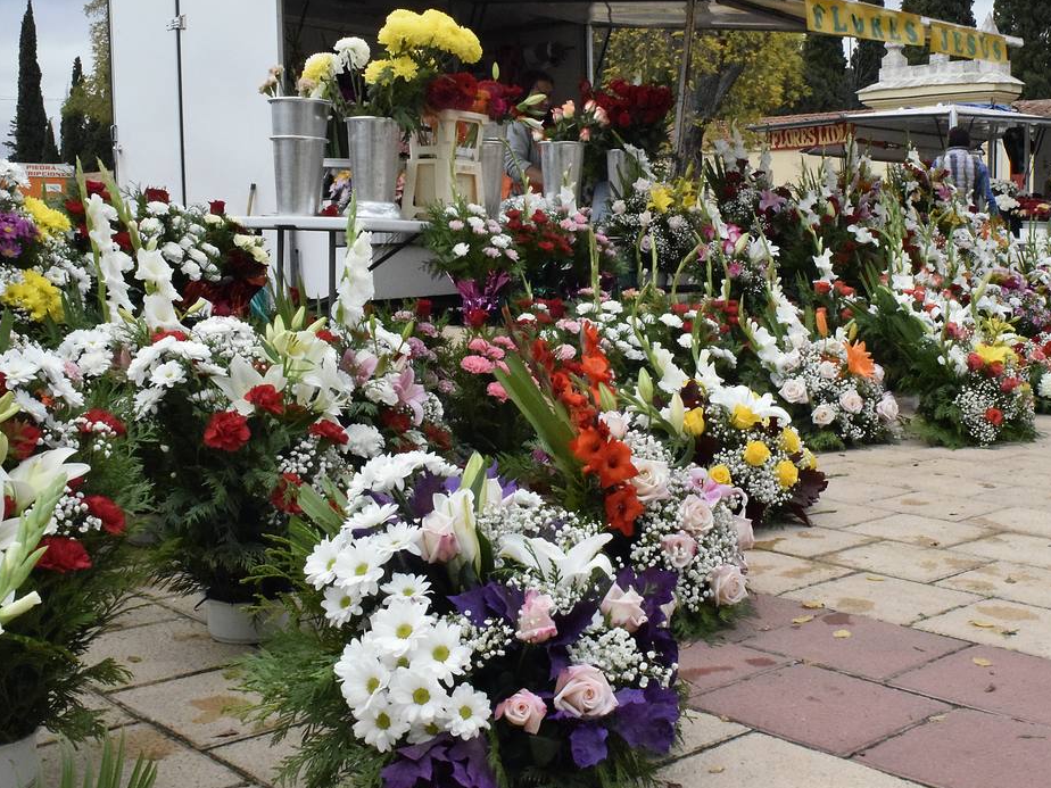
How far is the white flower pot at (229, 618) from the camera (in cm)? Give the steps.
Edges: (203, 614), (260, 623)
True size ≈ 14.8 cm
Size in pixels = √((260 - 203)² + (623 - 614)²) = 58 px
Focal length ≈ 1310 px
Distance = focal length × true size / size in pixels = 1310 × 14.8 / 58 = 334.3 cm
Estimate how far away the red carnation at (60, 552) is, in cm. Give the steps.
Edges: (37, 563), (91, 563)
True size ≈ 8.9 cm
Size in pixels = 91 - 37 = 54 px
Distance = focal length × true size / size in pixels = 1310 × 8.9 / 54 = 215.9 cm
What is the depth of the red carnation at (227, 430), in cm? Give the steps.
Edges: (203, 432), (251, 432)
True size ≈ 10.4 cm
Size in pixels = 251 - 203 = 48 px
Distance = focal length × true size / size in pixels = 1310 × 10.4 / 48 = 283.8 cm
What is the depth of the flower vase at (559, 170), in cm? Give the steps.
Edges: (563, 140), (563, 205)
True size ≈ 37.2 cm
Size in pixels = 205 - 140 = 65 px
Distance = focal length × true size / size in pixels = 1310 × 37.2 / 65 = 749.7 cm
